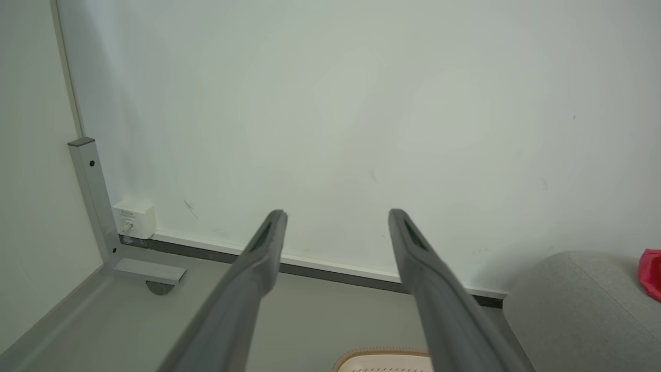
Guess how far the surface at (236, 190) is from the lens. Answer in cm. Leave out the unit.
Answer: 66.4
What's nearer the camera in this picture, the surface at (238, 280) or the surface at (342, 118)?
Answer: surface at (238, 280)
does the camera sit more than 100 centimetres from the surface at (127, 160)
Reply YES or NO.
Answer: NO
